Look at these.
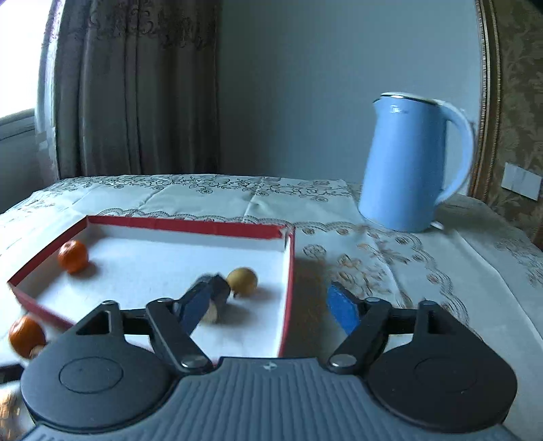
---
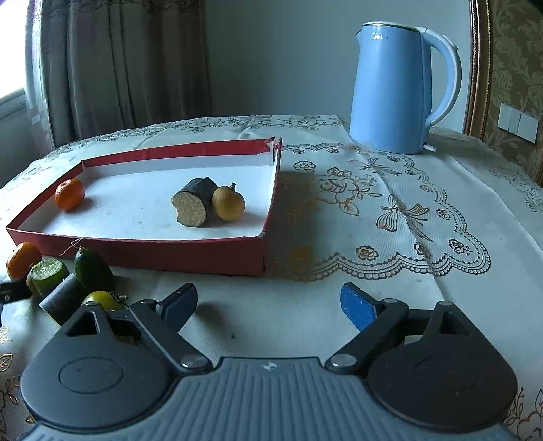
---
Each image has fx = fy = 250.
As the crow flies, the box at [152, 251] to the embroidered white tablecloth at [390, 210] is eight inches.
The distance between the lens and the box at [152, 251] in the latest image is six inches.
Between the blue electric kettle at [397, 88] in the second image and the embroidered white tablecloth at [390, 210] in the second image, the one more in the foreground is the embroidered white tablecloth.
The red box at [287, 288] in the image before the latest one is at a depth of nine inches.
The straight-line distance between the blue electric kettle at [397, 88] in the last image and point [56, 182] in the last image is twenty-one inches.
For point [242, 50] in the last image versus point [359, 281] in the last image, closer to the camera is point [359, 281] in the last image.
